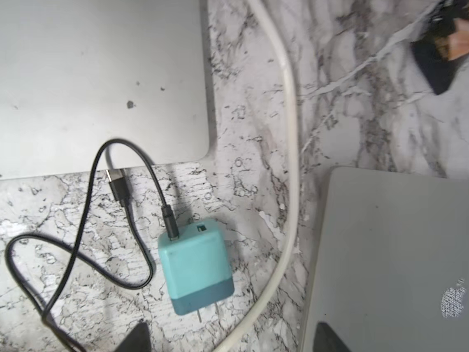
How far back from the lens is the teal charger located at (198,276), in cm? I'd say 17.3 cm.
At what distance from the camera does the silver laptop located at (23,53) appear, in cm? 14.4 cm, roughly.
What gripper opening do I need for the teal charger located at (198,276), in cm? Best guess: 4.0 cm.
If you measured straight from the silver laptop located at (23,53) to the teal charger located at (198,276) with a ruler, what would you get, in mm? Approximately 149 mm.
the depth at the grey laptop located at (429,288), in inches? Roughly 10.1 in.
